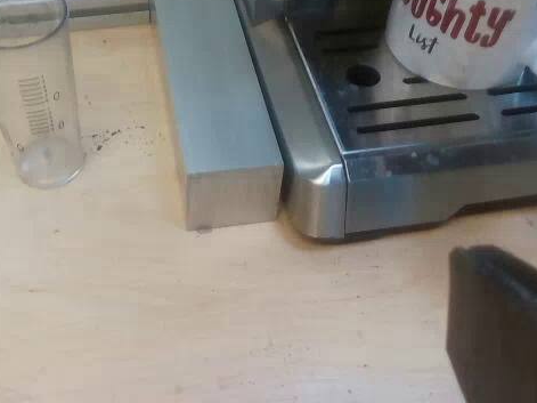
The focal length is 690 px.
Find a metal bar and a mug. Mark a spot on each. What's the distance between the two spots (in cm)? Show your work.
Metal bar: at (232, 166), depth ≈ 35.1 cm
Mug: at (462, 29), depth ≈ 34.5 cm
Difference across the image ≈ 13.2 cm
Depth difference = 35.1 - 34.5 = 0.6 cm
Straight-line distance = √(difference across the image² + depth difference²) = √(13.2² + 0.6²) = 13.2 cm
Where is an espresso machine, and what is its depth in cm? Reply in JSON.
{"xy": [388, 151], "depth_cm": 34.7}
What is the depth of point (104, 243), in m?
0.375
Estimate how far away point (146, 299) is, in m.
0.353
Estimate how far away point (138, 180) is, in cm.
40.3
